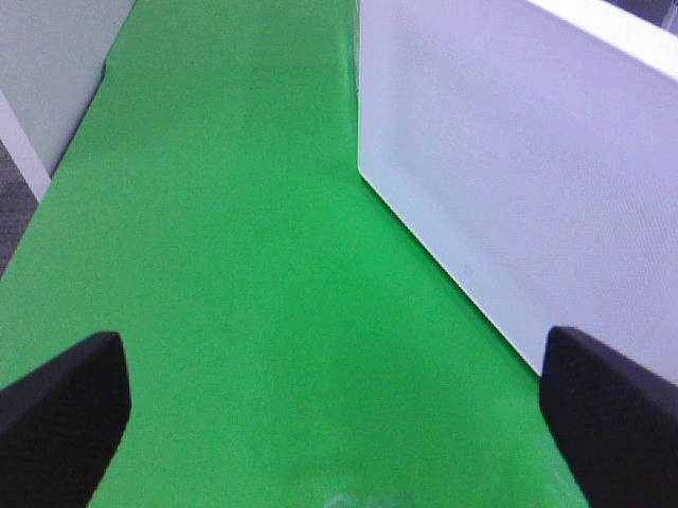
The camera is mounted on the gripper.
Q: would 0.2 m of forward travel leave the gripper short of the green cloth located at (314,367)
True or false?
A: True.
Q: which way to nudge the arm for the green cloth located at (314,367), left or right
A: Left.
